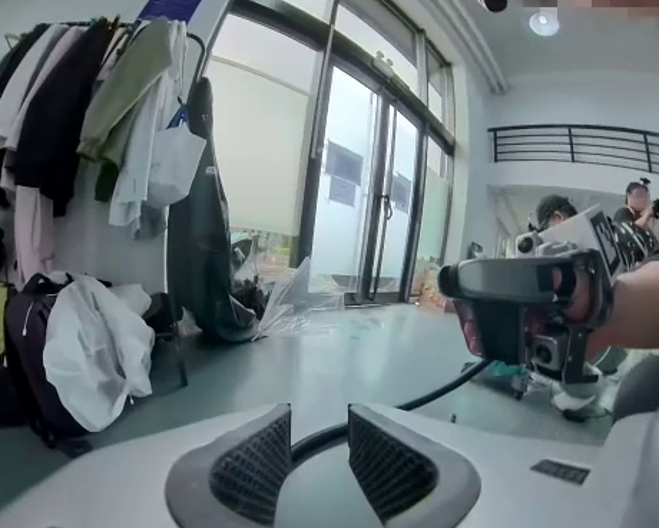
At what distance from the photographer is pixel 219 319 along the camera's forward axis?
0.913 meters

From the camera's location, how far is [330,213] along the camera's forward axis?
1.938 metres

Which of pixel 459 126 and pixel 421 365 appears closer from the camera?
pixel 421 365

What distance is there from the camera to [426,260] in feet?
10.008

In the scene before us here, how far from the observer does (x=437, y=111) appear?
303.8 cm

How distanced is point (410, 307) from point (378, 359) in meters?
1.623

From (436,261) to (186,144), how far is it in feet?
11.198

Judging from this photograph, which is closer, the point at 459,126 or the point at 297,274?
the point at 297,274

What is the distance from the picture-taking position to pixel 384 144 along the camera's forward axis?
2.225 metres

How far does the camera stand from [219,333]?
3.086 ft

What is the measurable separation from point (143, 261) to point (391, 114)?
2.717 meters

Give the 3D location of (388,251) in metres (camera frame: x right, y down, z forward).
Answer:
(0.684, -0.149, 2.485)

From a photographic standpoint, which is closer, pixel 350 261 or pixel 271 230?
pixel 271 230

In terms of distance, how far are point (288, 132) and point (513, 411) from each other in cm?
222.6

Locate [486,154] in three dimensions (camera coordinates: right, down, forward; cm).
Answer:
(296.9, -219.4, 355.0)

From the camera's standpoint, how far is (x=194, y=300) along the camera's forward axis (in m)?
0.868

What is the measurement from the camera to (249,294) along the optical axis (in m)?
1.383
